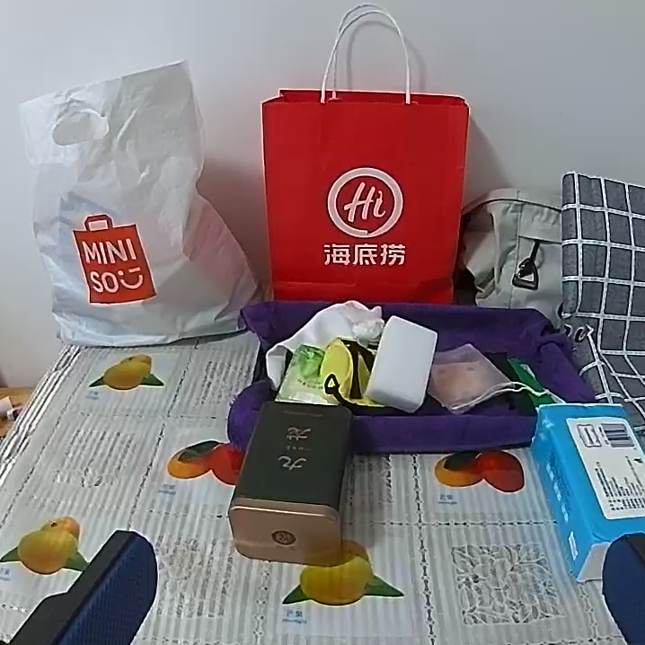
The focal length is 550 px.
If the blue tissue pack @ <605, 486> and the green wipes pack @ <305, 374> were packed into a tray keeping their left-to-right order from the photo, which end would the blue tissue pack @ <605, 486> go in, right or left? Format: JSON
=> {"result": "right"}
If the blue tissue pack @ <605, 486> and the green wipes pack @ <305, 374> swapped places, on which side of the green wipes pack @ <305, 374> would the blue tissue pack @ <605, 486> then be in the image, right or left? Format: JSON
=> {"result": "left"}
